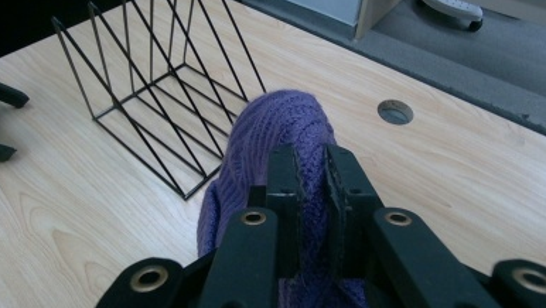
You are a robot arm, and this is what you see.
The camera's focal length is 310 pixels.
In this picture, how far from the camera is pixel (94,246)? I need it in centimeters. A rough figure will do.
31 centimeters
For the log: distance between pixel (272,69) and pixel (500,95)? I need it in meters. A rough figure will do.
1.24 meters
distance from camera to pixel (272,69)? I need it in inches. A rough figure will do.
19 inches
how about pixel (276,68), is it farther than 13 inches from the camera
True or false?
True
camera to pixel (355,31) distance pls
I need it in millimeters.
1480 millimeters
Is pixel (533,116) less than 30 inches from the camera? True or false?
False
